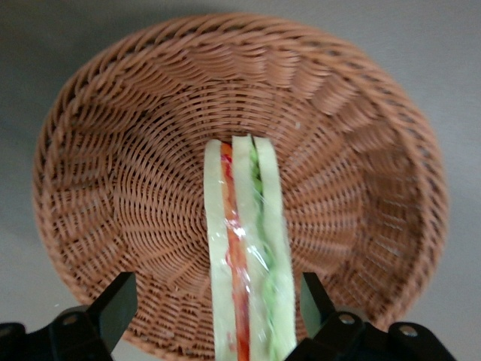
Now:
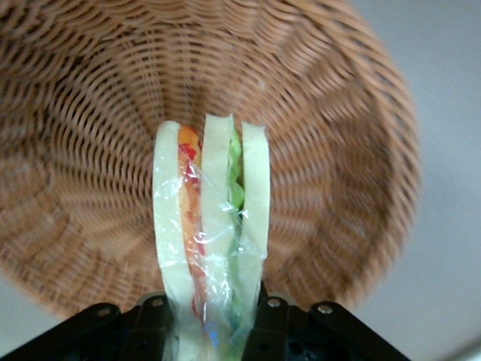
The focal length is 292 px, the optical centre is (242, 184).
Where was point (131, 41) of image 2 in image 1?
[187, 96]
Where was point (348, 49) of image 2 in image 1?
[374, 95]
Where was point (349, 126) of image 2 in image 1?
[377, 157]
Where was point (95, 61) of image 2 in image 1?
[157, 113]
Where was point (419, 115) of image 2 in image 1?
[441, 143]
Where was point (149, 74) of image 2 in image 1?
[202, 122]
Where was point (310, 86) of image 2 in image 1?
[341, 124]
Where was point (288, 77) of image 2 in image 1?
[320, 118]
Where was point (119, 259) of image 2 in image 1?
[169, 284]
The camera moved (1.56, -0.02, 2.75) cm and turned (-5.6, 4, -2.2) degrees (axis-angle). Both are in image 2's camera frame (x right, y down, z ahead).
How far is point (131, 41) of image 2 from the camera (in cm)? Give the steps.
Match in image 1: (187, 96)
Lens distortion: small
With the camera's turn undone = (187, 96) rotated by (5.6, -4, 2.2) degrees = (167, 60)
Disparity in x = 167 - 131 = 36 px
Pixels from centre = 167 - 242 = -75 px
Depth = (focal length × move right - pixels from centre × move ahead) / disparity = (292 × 1.56 - (-75) × 2.75) / 36 = (455.52 - (-206.25)) / 36 = 661.77 / 36 = 18.4 cm
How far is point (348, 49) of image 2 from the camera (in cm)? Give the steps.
Match in image 1: (374, 95)
Lens distortion: small
With the camera's turn undone = (374, 95) rotated by (5.6, -4, 2.2) degrees = (358, 71)
Disparity in y = 71 - 49 = 22 px
Pixels from centre = 71 - 184 = -113 px
Depth = (focal length × move down - pixels from centre × move ahead) / disparity = (292 × (-0.02) - (-113) × 2.75) / 22 = (-5.84 - (-310.75)) / 22 = 304.91 / 22 = 13.9 cm
